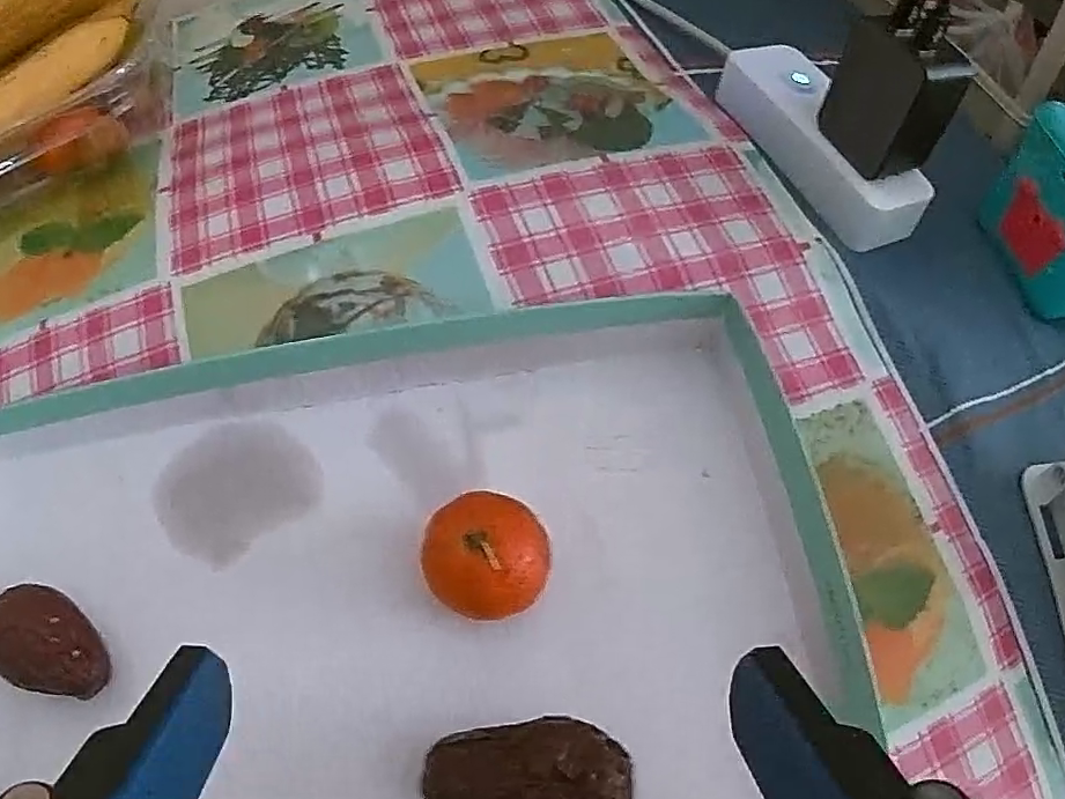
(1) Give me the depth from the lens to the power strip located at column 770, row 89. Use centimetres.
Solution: Approximately 28.0 centimetres.
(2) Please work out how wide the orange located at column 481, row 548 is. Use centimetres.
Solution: About 3.6 centimetres, judging by the image.
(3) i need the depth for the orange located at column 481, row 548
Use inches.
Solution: Somewhere near 7.5 inches.
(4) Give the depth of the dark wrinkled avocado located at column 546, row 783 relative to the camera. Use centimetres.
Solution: Estimated at 16.3 centimetres.
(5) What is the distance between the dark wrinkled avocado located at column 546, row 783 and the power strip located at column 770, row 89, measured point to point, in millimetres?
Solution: My estimate is 306 millimetres.
